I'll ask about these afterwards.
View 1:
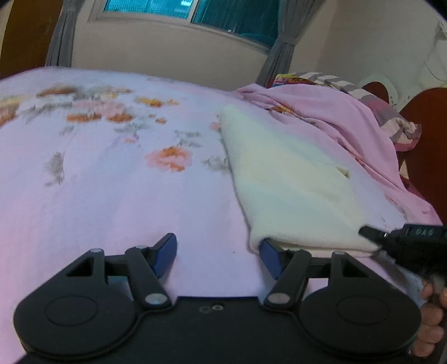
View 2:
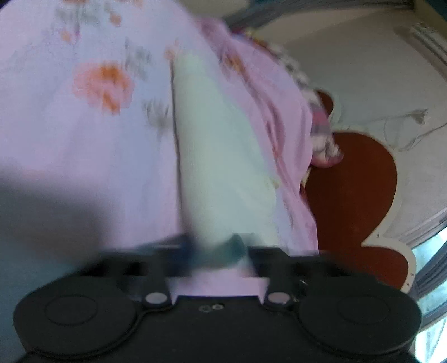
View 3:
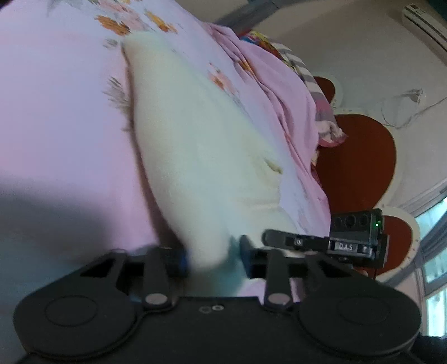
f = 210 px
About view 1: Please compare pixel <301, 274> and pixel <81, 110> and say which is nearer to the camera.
Pixel <301, 274> is closer to the camera.
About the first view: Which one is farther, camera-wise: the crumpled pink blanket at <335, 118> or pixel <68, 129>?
My answer is the crumpled pink blanket at <335, 118>.
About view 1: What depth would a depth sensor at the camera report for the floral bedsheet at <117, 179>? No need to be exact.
Close to 0.17 m.
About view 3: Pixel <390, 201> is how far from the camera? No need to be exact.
0.84 m.
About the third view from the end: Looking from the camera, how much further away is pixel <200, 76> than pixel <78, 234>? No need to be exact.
1.40 m farther.
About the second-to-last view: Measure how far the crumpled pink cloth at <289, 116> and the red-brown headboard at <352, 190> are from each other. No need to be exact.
Close to 0.57 m.
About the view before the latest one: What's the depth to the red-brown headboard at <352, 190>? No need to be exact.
Maybe 0.90 m.
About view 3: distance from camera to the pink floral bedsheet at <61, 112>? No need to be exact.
The pink floral bedsheet at <61, 112> sits about 0.09 m away.
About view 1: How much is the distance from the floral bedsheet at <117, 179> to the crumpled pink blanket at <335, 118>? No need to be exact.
Approximately 0.66 m.
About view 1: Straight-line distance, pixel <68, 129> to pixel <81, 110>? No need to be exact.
Straight line: 0.10 m.
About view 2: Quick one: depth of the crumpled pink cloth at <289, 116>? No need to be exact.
The crumpled pink cloth at <289, 116> sits about 0.63 m away.
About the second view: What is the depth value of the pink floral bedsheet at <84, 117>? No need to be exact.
I'd estimate 0.10 m.
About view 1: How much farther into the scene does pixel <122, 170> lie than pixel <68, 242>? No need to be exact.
Pixel <122, 170> is 0.08 m farther back.
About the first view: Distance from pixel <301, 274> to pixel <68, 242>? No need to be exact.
I'd say 0.13 m.
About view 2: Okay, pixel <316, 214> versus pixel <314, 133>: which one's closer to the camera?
Pixel <314, 133> is nearer the lens.
